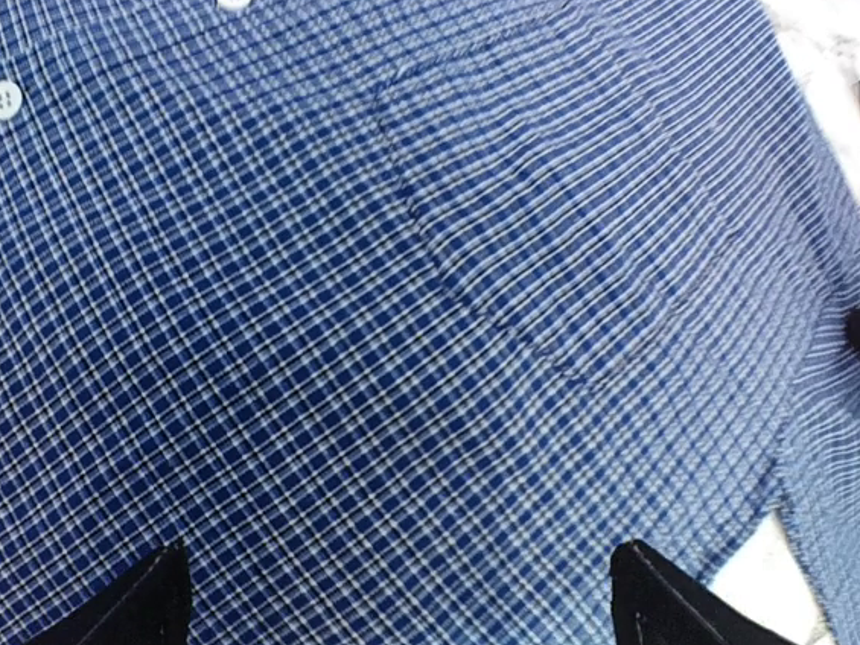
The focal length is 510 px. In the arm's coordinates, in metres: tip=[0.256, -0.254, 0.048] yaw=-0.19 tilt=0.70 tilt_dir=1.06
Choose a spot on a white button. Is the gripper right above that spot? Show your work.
White button: pixel (5, 98)
Going straight down, the gripper lands at: (364, 542)
Gap right in the image ≈ -0.120 m
Gap up in the image ≈ 0.128 m
Image right, in the arm's axes = (cos(yaw), sin(yaw)) = (cos(-0.19), sin(-0.19)) = (0.982, -0.189)
Image up, in the arm's axes = (-sin(yaw), cos(yaw)) = (0.189, 0.982)
Move = gap right × image right + gap up × image up = -0.120 × (0.982, -0.189) + 0.128 × (0.189, 0.982) = (-0.094, 0.148) m
Goal = tip + move = (0.256, -0.254) + (-0.094, 0.148) = (0.162, -0.106) m
Distance to move = √((-0.094)² + 0.148²) = 0.175 m
Lined up (within 0.02 m)? 0.175 ≥ 0.02, so no
